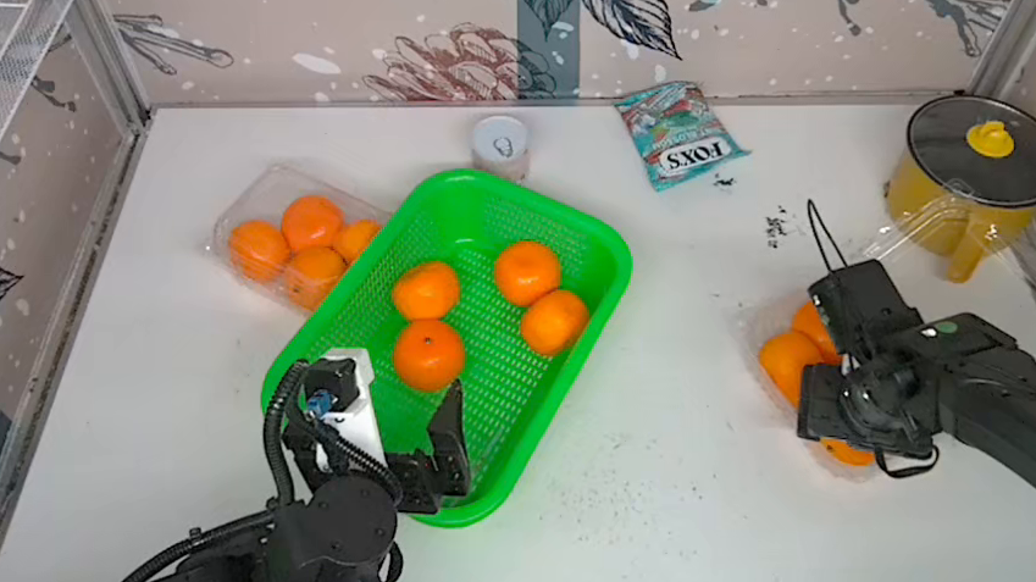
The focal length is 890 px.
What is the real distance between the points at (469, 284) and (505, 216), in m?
0.092
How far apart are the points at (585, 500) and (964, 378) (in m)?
0.415
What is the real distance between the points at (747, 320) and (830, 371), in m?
0.152
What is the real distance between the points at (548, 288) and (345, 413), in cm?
40.9
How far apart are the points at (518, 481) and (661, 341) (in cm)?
25.5
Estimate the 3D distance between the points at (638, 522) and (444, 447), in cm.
30.0
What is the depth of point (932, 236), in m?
0.976
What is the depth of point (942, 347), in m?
0.622
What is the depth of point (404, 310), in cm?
97.4
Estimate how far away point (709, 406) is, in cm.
94.8
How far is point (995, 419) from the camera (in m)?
0.567
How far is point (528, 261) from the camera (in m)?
0.999
